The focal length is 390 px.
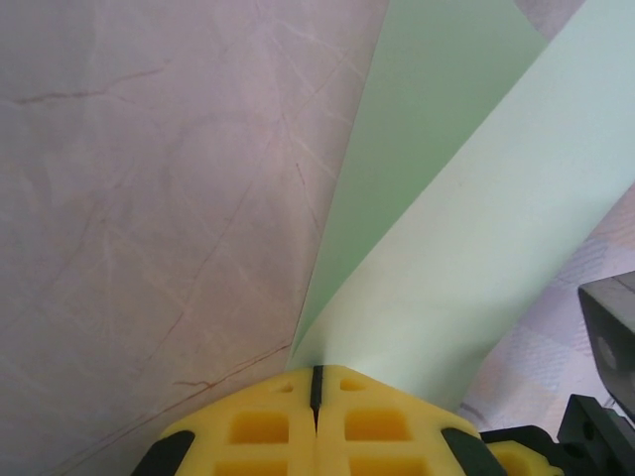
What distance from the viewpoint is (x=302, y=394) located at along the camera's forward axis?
7.4 centimetres

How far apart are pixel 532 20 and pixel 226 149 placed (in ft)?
0.301

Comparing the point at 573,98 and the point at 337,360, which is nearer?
the point at 337,360

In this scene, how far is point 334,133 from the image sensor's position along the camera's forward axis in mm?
73

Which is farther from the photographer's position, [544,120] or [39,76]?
[544,120]

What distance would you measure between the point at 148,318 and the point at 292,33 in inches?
1.98

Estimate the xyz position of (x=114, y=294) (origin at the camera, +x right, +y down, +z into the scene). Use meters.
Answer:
(-0.029, 0.008, 0.057)

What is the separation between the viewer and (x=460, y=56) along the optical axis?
86 mm

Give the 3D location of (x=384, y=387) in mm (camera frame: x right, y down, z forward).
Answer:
(14, 29, 77)

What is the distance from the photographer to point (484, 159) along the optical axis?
0.349 feet

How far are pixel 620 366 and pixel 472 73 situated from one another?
4.29 inches

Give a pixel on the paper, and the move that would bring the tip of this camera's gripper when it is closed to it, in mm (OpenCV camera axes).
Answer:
(466, 228), offset (44, -38, 20)

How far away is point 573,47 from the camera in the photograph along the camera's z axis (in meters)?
0.118

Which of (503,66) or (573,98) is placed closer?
(503,66)

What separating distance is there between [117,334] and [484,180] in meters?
0.099

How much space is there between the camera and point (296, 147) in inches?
2.69

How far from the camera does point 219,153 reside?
60 millimetres

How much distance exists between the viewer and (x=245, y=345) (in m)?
0.076
